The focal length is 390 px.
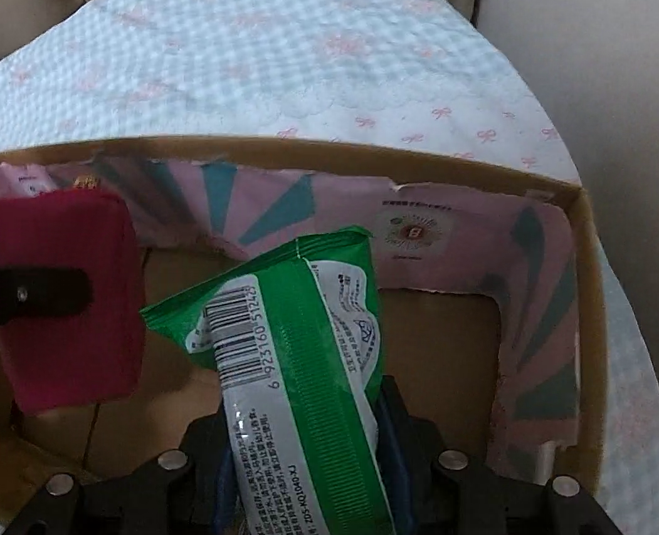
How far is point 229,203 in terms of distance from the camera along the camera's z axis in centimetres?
15.6

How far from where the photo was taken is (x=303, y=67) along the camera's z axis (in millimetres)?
300

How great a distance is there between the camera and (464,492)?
6.0cm

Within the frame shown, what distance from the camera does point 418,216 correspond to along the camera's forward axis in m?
0.138

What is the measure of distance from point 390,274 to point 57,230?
0.144 m

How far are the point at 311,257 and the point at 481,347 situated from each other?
0.116 meters

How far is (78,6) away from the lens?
0.517 metres

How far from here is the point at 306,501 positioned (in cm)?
6.9

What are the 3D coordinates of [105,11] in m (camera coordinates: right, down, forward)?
(-0.283, -0.342, 0.357)

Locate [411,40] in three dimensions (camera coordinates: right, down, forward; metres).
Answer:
(0.078, -0.212, 0.310)

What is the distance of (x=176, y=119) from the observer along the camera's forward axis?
11.45 inches

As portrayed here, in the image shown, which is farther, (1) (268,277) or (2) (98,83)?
(2) (98,83)

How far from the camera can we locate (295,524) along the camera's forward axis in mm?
67

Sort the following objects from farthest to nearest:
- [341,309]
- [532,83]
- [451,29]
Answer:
[532,83] → [451,29] → [341,309]

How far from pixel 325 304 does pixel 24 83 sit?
561 millimetres

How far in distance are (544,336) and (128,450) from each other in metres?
0.209

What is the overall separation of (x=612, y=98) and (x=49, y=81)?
2.172 feet

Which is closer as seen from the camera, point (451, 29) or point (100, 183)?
point (100, 183)

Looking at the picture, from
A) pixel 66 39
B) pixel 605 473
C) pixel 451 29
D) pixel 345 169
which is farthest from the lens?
pixel 66 39

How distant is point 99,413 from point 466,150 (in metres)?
0.288

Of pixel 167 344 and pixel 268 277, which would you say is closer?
pixel 268 277

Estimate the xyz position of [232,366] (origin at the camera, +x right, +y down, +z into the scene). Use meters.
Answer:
(-0.021, 0.022, 0.081)

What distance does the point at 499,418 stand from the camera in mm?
148
